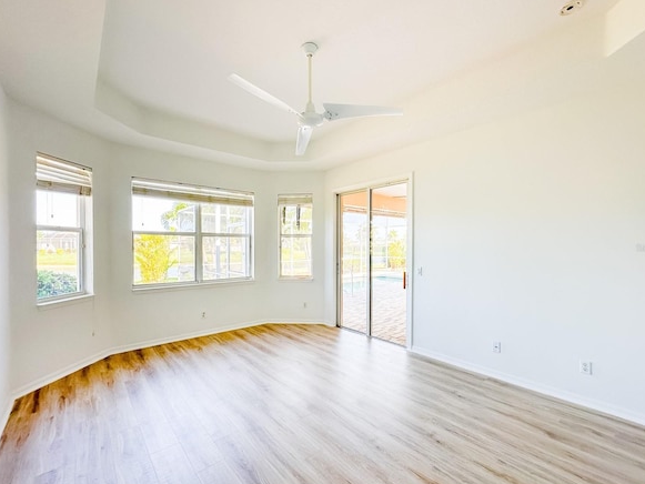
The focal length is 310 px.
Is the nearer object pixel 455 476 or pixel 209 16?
pixel 455 476

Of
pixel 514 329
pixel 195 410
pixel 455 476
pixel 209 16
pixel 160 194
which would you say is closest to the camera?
pixel 455 476

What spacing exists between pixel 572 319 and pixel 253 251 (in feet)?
13.7

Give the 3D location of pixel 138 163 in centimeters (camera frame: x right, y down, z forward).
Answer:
(-240, -101, 407)

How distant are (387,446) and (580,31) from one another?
3135mm

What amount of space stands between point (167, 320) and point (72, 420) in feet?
6.46

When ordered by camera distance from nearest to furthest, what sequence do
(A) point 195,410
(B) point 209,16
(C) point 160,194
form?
(B) point 209,16 < (A) point 195,410 < (C) point 160,194

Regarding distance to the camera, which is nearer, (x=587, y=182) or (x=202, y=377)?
(x=587, y=182)

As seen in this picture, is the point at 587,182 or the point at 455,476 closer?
the point at 455,476

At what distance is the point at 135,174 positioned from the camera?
4041 mm

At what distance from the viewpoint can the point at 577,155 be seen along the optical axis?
8.85 feet

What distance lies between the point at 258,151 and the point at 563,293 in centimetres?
409

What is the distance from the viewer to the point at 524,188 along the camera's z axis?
3.02 metres

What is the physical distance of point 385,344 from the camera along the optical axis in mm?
4223

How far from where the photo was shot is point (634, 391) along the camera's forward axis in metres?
2.39

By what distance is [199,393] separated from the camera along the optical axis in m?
2.82

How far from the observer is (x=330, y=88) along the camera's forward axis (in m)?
3.13

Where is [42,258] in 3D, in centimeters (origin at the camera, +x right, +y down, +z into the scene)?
(-280, 16, 311)

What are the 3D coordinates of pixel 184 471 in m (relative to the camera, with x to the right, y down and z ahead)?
(-0.83, 1.38, 1.84)

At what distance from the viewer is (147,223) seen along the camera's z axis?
4.21 metres

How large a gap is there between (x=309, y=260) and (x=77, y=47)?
392 cm

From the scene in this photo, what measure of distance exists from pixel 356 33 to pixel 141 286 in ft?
12.6

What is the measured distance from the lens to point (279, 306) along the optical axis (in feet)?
17.5
